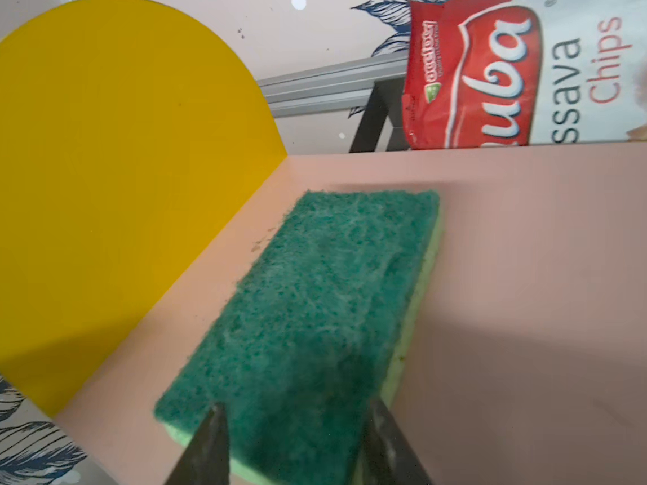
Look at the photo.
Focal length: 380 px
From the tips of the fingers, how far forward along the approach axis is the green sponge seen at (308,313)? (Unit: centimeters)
4.0 centimetres
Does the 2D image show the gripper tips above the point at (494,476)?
yes
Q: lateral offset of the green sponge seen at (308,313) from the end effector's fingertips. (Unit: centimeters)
0.5 centimetres right
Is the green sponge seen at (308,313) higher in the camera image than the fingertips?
yes
